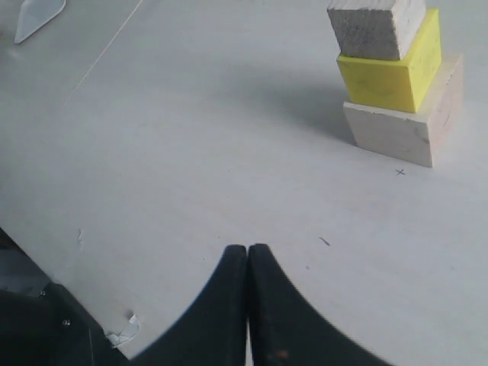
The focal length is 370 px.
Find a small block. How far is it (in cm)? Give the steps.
Location: (377, 30)
Endpoints: (334, 30), (417, 30)
Size in pixels = 417 - 334 = 83 px
True size ≈ 6.3 cm
Depth = focal length · true size / size in pixels = 370 · 6.3 / 83 = 28.1 cm
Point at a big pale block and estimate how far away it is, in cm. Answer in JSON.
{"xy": [410, 137], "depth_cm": 35.3}
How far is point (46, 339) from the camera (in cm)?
45.1
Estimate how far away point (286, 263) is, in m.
0.405
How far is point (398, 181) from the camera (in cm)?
39.1
